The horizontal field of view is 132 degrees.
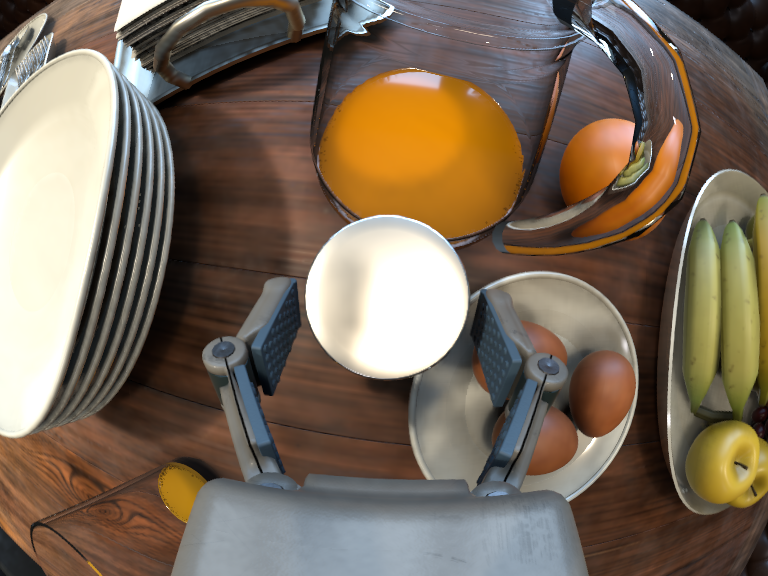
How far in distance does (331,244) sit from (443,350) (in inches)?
2.03

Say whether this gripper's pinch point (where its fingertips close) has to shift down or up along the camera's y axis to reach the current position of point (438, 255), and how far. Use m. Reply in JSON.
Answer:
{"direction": "up", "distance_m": 0.023}

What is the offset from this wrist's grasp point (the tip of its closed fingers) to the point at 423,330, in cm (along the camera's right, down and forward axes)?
(1.2, 0.2, -2.7)

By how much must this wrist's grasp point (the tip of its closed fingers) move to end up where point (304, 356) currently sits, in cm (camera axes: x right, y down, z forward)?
(-4.8, 2.8, 5.4)

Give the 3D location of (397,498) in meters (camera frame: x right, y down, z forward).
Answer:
(0.002, 0.038, 0.052)

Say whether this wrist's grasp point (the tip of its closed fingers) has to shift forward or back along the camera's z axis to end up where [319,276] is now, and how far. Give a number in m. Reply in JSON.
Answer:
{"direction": "back", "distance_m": 0.026}

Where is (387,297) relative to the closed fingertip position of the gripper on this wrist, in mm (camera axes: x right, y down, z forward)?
(0, -9, -27)

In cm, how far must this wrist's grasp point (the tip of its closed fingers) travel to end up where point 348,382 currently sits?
7.2

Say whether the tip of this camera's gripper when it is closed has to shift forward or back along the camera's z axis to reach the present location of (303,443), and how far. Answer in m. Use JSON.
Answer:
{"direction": "forward", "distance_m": 0.049}

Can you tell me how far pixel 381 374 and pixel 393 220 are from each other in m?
0.05

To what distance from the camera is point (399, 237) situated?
0.365ft

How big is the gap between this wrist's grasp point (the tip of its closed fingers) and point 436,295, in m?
0.03

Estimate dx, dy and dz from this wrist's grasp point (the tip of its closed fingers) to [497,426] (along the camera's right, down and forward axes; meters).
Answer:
(0.060, 0.063, 0.027)

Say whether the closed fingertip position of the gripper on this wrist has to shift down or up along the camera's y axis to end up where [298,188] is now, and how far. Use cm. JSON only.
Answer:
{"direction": "up", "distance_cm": 7.4}

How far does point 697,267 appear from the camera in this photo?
167mm

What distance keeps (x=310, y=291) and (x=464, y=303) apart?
0.05 metres

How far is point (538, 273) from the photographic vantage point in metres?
0.18

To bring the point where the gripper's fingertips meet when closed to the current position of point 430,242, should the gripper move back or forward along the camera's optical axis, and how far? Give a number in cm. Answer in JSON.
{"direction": "back", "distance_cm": 2.5}

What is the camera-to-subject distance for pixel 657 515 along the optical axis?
0.581ft

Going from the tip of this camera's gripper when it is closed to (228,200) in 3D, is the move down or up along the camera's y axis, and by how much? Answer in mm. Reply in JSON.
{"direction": "up", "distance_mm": 69}
